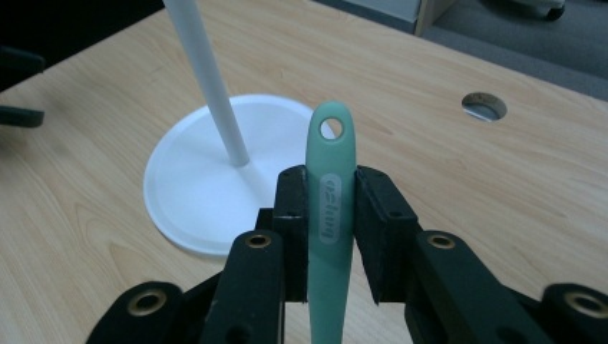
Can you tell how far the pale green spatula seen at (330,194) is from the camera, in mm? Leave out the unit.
103
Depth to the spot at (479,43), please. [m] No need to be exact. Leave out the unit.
1.46
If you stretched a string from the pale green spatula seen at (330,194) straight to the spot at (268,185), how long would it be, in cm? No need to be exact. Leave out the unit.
21
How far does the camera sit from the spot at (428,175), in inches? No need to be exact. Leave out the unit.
12
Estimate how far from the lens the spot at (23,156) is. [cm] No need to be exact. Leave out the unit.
37
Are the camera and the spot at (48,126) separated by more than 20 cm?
yes
